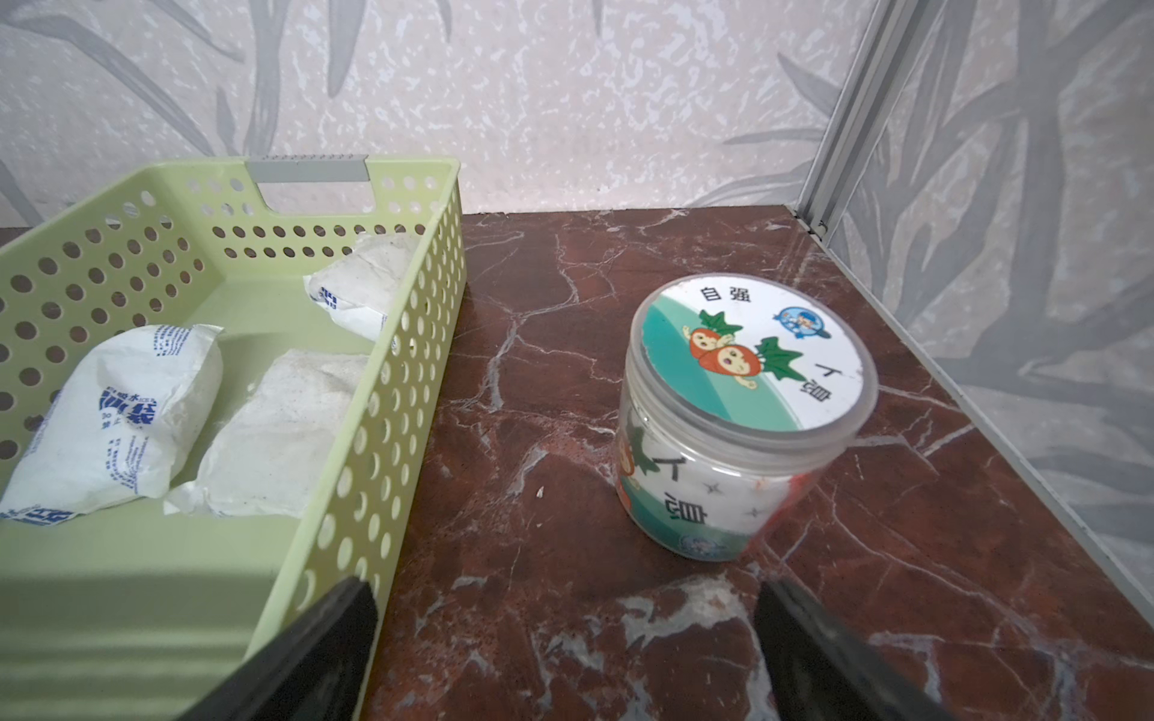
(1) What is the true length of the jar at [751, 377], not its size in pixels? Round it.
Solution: 0.11 metres
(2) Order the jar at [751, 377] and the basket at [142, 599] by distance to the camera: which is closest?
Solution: the jar
